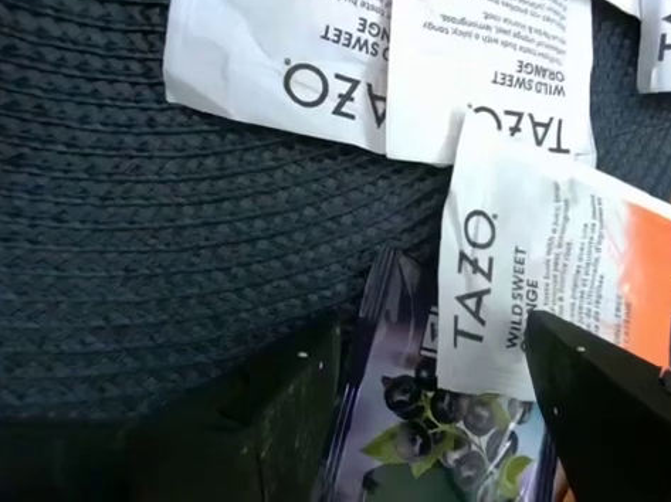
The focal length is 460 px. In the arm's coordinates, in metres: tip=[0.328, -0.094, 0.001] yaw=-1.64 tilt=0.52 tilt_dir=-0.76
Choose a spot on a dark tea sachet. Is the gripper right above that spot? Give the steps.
Dark tea sachet: at (450, 431)
Going straight down, the gripper lands at: (432, 330)
Error right in the picture ≈ 0.006 m
Error up in the picture ≈ -0.025 m
Picture right, in the arm's axes = (cos(yaw), sin(yaw)) = (cos(-1.64), sin(-1.64)) = (-0.069, -0.998)
Picture up, in the arm's axes = (-sin(yaw), cos(yaw)) = (0.998, -0.069)
Move = error right × picture right + error up × picture up = 0.006 × (-0.069, -0.998) + (-0.025) × (0.998, -0.069) = (-0.025, -0.004) m
Goal = tip + move = (0.328, -0.094) + (-0.025, -0.004) = (0.303, -0.098) m
Length of the move = √((-0.025)² + (-0.004)²) = 0.025 m
Lined up (within 0.02 m)? 0.025 ≥ 0.02, so no
